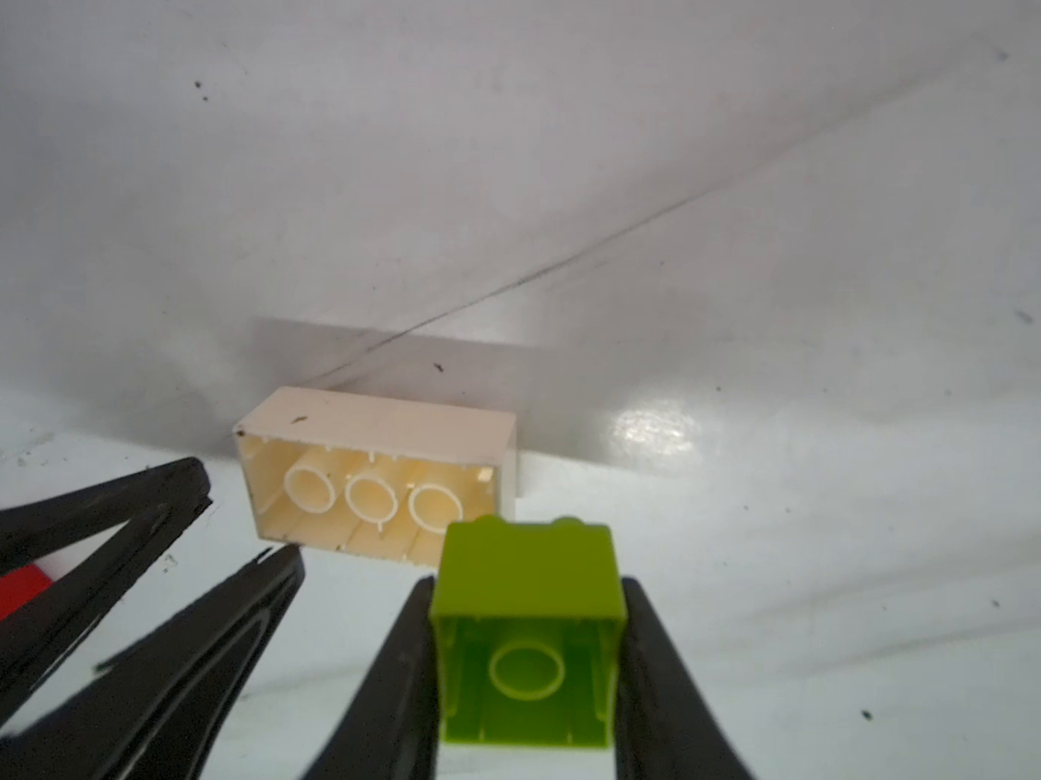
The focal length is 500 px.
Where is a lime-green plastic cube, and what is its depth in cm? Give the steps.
Pixel: (527, 604)
Edge pixels: (433, 628), (622, 633)
Size in pixels = sqrt((622 - 433)**2 + (633 - 628)**2) = 189 px
Actual size ~ 3.0 cm
Depth = focal length * actual size / size in pixels = 500 * 3.0 / 189 = 7.9 cm
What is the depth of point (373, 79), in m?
0.10
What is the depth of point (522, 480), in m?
0.14
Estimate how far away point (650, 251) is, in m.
0.11
